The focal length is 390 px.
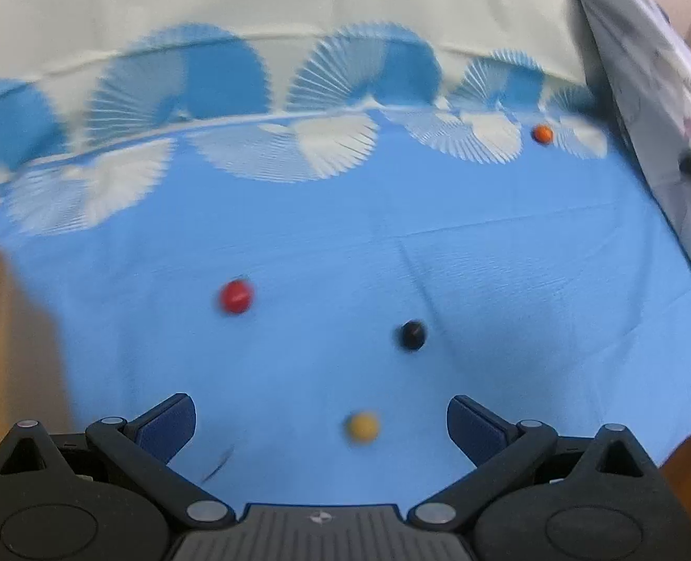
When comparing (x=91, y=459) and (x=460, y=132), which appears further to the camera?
(x=460, y=132)

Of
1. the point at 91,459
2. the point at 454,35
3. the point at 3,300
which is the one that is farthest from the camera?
the point at 454,35

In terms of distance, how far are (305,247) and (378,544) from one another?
372 millimetres

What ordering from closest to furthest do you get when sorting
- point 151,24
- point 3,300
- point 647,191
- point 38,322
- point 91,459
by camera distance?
point 91,459 → point 3,300 → point 38,322 → point 151,24 → point 647,191

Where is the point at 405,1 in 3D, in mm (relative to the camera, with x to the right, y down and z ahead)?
(97, -427, 476)

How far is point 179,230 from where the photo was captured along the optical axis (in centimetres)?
40.0

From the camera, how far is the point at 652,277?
477mm

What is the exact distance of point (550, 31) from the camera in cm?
57.9

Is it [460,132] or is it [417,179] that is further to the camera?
[460,132]

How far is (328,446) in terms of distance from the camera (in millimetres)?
294

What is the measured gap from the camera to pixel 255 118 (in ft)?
1.721

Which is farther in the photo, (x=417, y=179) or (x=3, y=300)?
(x=417, y=179)

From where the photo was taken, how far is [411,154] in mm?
532

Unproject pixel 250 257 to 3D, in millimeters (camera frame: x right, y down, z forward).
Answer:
(-97, -24, 393)

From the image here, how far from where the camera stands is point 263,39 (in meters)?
0.450

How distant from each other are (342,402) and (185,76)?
449 millimetres

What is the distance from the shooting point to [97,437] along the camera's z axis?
8.0 cm

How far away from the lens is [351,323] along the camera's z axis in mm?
365

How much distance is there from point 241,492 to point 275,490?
2.7cm

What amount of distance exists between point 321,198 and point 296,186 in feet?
0.115

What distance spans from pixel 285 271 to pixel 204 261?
86 mm

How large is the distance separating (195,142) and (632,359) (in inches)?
25.32

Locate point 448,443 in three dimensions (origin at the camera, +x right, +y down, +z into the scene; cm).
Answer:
(9.1, 13.9, 30.7)
